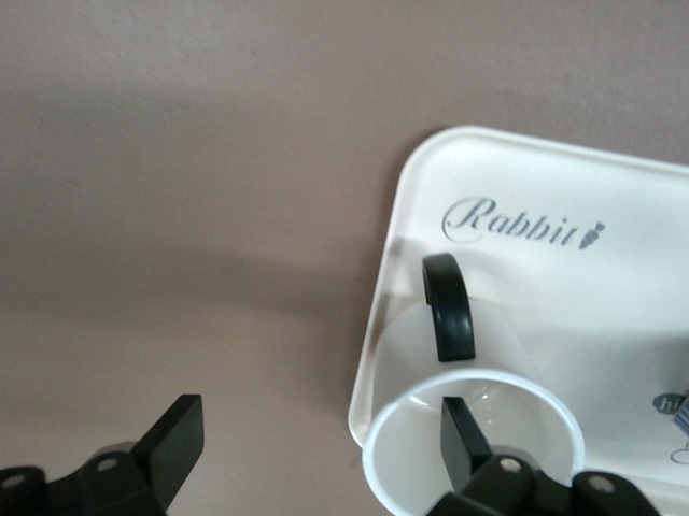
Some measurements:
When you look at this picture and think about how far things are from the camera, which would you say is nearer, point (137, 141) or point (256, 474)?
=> Point (137, 141).
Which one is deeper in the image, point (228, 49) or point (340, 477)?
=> Point (340, 477).
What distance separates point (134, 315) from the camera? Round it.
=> Around 0.27m.
